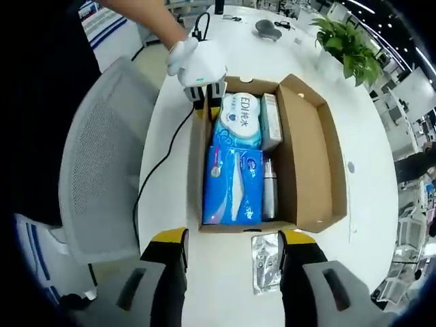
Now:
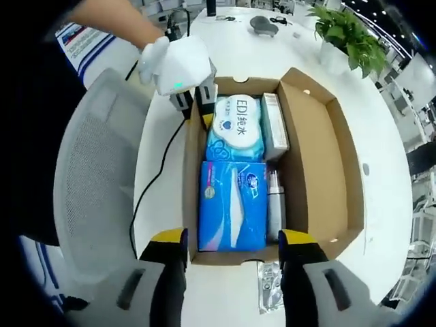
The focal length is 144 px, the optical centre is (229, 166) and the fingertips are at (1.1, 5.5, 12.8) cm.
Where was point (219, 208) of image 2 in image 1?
[223, 186]
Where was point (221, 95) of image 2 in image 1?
[227, 91]
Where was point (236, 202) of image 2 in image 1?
[237, 181]
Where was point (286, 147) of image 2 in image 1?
[280, 139]
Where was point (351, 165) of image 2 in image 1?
[336, 161]
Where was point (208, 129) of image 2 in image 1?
[215, 120]
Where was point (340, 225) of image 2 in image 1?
[325, 210]
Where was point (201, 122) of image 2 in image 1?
[208, 113]
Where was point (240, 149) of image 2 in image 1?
[242, 138]
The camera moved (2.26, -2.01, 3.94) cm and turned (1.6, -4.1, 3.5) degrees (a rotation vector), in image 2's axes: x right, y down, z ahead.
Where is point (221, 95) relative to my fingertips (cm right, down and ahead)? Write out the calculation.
Same point in image 1: (227, 91)
Lens distortion: small
Without the rotation = (227, 91) rotated by (-1.6, 4.1, -3.5) degrees = (233, 96)
Shift in x = 233 - 221 = 12 px
Pixels from centre = 233 - 229 = 4 px
Depth = (focal length * move right - pixels from centre * move ahead) / shift = (144 * 2.26 - 4 * 3.94) / 12 = (325.44 - 15.76) / 12 = 309.68 / 12 = 25.8 cm
Right of the camera ~ -1.7 cm
Down from the camera ~ -14.1 cm
From the fingertips = (right, down, depth) - fingertips = (-1.7, -14.1, 25.8) - (1.1, 5.5, 12.8) = (-2.8, -19.6, 13.0) cm
Between the fingers? no
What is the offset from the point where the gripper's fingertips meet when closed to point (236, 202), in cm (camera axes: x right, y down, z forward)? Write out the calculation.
Same point in image 1: (237, 181)
Lens distortion: small
Without the rotation = (237, 181) rotated by (-1.6, 4.1, -3.5) degrees = (248, 184)
Shift in y = 184 - 202 = -18 px
Pixels from centre = 184 - 166 = 18 px
Depth = (focal length * move down - pixels from centre * move ahead) / shift = (144 * (-2.01) - 18 * 3.94) / (-18) = (-289.44 - 70.92) / (-18) = -360.36 / (-18) = 20.0 cm
Right of the camera = (x - centre x) * depth / focal length = (236 - 229) * 20.0 / 144 = 1.0 cm
Down from the camera = (y - centre y) * depth / focal length = (202 - 166) * 20.0 / 144 = 5.0 cm
From the fingertips = (right, down, depth) - fingertips = (1.0, 5.0, 20.0) - (1.1, 5.5, 12.8) = (-0.1, -0.5, 7.2) cm
Between the fingers? no
